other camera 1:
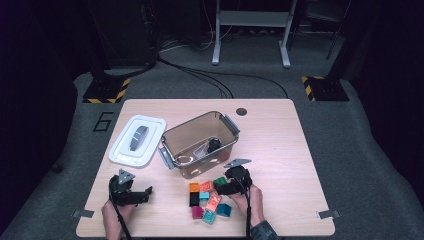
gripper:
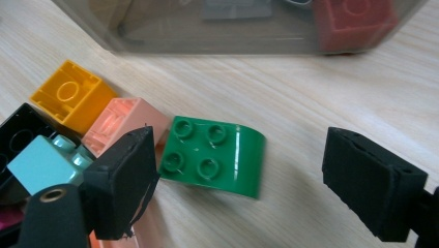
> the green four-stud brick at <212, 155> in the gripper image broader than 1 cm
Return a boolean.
True
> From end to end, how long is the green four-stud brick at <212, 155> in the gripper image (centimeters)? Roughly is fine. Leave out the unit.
5
